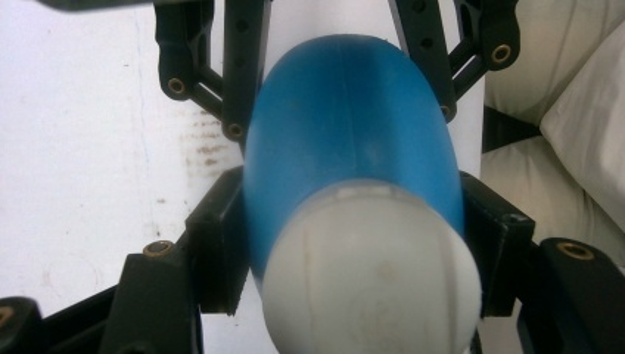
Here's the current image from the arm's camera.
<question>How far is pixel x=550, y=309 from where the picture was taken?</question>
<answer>approximately 6.4 centimetres</answer>
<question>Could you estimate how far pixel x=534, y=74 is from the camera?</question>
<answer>approximately 38.7 centimetres</answer>
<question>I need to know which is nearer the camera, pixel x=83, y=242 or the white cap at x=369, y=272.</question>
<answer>the white cap at x=369, y=272</answer>
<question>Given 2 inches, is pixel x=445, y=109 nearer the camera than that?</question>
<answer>no</answer>
